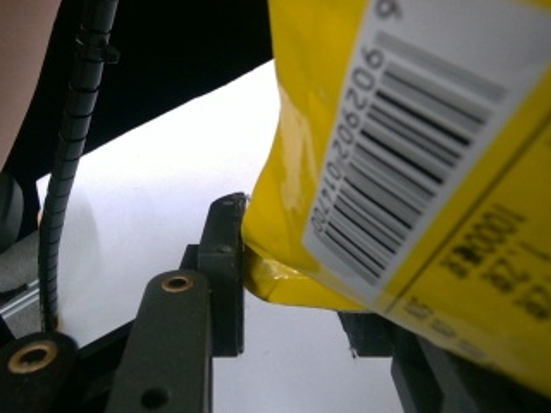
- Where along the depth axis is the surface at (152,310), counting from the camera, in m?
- 0.064 m
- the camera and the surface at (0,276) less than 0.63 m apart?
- no
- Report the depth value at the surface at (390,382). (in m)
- 0.182 m
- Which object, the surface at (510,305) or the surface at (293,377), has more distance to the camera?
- the surface at (293,377)
